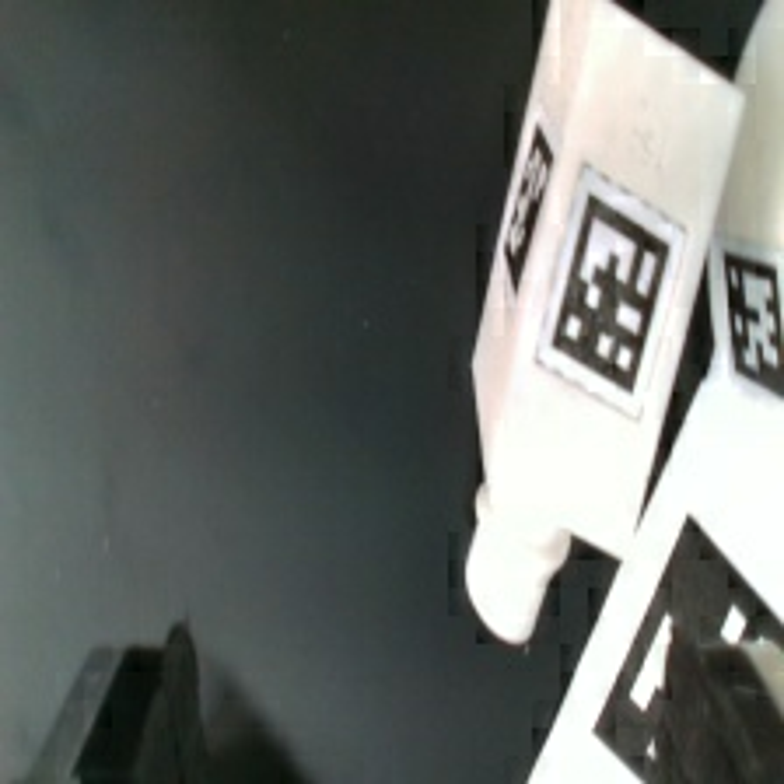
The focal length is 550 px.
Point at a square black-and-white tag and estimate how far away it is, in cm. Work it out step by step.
Position in the image: (617, 260)
Opposite edges: (556, 278), (661, 305)
Size in pixels = √((661 − 556)² + (305 − 278)²) = 108 px
Real size ≈ 2.4 cm
Distance = focal length × real size / size in pixels = 550 × 2.4 / 108 = 12.2 cm
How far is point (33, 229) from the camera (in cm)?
14.6
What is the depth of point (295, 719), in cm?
17.0
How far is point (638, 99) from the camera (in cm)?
11.6
